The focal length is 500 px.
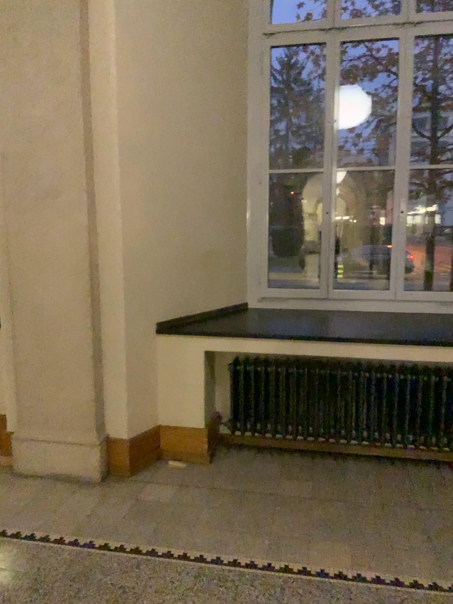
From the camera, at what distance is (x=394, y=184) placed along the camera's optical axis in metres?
3.89

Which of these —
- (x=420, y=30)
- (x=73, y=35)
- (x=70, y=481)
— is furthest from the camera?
(x=420, y=30)

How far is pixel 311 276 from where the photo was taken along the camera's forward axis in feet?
13.6

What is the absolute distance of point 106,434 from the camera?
125 inches

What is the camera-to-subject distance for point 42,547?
247cm

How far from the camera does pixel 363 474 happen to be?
3186 millimetres

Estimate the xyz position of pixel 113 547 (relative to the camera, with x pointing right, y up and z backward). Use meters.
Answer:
(-0.55, -1.23, -2.45)

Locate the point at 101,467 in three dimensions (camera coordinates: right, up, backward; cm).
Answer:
(-78, -107, -315)

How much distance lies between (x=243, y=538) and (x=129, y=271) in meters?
1.65

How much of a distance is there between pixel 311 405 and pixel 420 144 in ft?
7.04

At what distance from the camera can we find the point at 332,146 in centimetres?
399

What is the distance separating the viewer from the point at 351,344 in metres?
3.14

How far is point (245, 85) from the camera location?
13.2ft

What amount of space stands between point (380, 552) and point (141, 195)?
2.38 metres

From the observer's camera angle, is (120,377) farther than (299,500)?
Yes

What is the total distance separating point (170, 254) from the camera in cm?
347

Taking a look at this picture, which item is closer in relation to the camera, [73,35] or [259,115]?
[73,35]

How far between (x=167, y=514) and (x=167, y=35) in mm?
2972

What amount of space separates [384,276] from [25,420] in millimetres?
2847

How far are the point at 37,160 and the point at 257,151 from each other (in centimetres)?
177

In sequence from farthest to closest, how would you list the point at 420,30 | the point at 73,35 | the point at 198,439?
the point at 420,30 > the point at 198,439 > the point at 73,35

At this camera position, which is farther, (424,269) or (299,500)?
(424,269)

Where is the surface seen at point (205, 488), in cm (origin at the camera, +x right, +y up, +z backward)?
(-12, -116, -302)
